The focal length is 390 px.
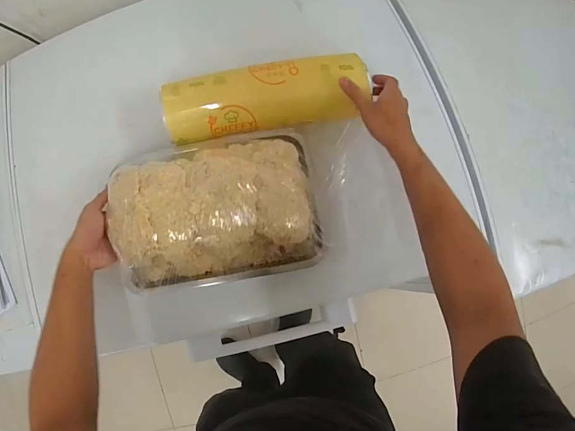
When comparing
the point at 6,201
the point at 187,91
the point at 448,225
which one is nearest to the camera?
the point at 448,225

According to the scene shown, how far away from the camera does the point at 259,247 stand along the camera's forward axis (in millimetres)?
552

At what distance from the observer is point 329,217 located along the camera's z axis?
2.006ft

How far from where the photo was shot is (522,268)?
0.648 m

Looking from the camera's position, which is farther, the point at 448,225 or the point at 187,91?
the point at 187,91

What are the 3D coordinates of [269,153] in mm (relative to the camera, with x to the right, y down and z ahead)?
(-22, -82, 509)

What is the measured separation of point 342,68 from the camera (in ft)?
1.801

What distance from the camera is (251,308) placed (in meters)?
0.583

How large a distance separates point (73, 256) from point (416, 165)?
457mm

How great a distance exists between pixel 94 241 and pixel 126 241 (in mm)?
52

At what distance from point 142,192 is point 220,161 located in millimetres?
110

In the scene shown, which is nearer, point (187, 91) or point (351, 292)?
point (187, 91)

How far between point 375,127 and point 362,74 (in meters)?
0.097

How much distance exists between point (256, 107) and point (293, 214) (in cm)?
17.1

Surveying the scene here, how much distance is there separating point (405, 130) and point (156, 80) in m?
0.439

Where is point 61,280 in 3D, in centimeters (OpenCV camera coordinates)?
(-28.6, 7.8, 42.7)

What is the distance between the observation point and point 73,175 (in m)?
0.615

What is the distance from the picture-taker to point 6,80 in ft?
2.118

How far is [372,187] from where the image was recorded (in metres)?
0.623

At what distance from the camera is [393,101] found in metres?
0.525

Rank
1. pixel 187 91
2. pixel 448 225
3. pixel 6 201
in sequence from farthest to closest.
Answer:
pixel 6 201
pixel 187 91
pixel 448 225

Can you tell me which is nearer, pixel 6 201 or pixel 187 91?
pixel 187 91

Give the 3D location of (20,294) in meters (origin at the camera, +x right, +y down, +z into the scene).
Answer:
(-0.488, 0.134, 0.576)
